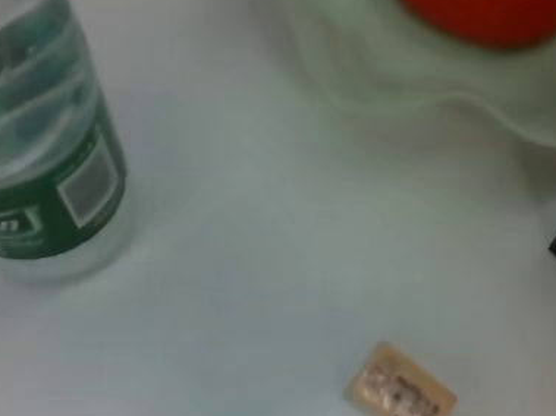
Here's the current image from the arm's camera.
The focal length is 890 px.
In camera coordinates, the surface at (322, 258) has a depth of 32.0 cm.
The surface at (304, 257) is at a depth of 32.0 cm.
In this image, the depth of the surface at (338, 139) is roughly 34.1 cm.
The distance separating the surface at (339, 387) and the surface at (304, 257) is roughly 4.9 cm.
